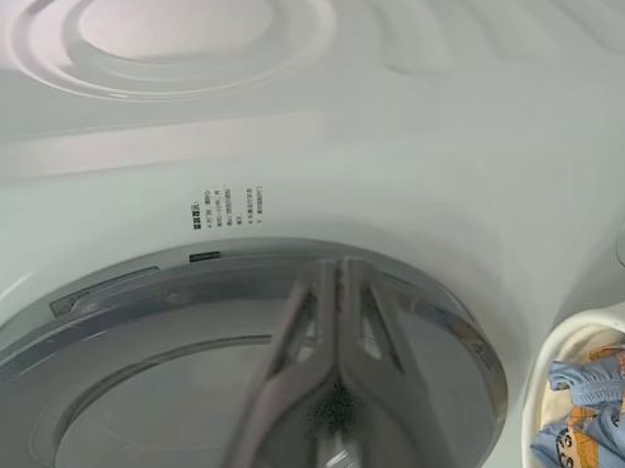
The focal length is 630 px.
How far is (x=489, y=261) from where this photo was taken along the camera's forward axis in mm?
500

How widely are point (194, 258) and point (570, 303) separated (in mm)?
342

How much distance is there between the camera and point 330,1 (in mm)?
572

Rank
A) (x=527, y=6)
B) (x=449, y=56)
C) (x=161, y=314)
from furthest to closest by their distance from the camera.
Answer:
1. (x=527, y=6)
2. (x=449, y=56)
3. (x=161, y=314)

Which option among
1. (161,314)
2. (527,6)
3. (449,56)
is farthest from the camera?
(527,6)

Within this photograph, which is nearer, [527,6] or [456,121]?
[456,121]

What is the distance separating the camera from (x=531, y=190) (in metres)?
0.460

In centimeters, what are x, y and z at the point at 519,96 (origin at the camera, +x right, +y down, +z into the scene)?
(14.7, -9.8, 43.5)

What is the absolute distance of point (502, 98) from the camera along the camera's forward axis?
431 millimetres

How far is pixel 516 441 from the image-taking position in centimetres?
69.0

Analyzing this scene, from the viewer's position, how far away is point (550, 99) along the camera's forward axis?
17.04 inches

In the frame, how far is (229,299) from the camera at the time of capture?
0.402 metres

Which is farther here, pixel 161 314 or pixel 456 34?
pixel 456 34

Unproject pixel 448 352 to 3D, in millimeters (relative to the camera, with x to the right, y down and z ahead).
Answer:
(104, 91, 485)

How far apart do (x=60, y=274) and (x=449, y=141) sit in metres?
0.272

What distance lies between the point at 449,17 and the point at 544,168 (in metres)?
0.184

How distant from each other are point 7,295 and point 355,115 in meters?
0.259

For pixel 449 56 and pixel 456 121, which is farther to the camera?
pixel 449 56

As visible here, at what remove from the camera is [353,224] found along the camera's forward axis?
44.4cm

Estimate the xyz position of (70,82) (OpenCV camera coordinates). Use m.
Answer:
(-0.166, -0.104, 0.430)

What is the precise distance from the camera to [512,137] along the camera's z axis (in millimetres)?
425

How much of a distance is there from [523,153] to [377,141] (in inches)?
4.41

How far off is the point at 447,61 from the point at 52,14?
326 millimetres
